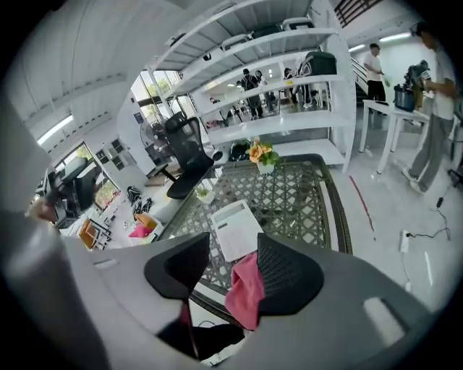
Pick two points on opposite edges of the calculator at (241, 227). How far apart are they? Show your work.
Actual size ≈ 12.6 cm
Endpoints: (216, 239), (257, 220)
Size in the image = √((257 − 216)² + (239 − 220)²) = 45 px
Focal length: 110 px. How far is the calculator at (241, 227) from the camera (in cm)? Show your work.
Depth = focal length × actual size / size in the image = 110 × 12.6 / 45 = 30.8 cm
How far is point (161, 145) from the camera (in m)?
2.99
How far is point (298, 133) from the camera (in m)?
1.43
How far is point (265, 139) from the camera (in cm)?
167.6
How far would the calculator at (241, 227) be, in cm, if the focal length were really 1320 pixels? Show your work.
Depth = focal length × actual size / size in the image = 1320 × 12.6 / 45 = 369.6 cm
